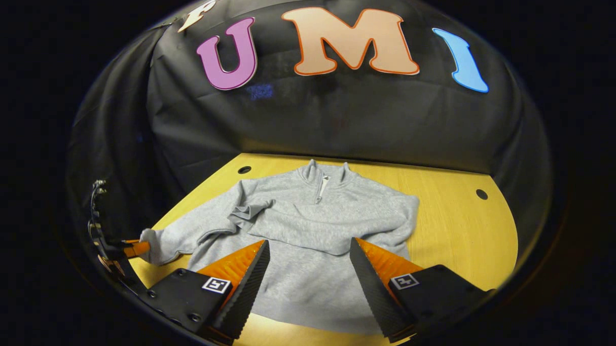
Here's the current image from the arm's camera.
Prompt: Depth-wise, which is further back, point 286,241 or the zip collar at 324,177?
Response: The zip collar at 324,177.

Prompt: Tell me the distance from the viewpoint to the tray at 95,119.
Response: No tray in view.

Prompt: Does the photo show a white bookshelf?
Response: Nope.

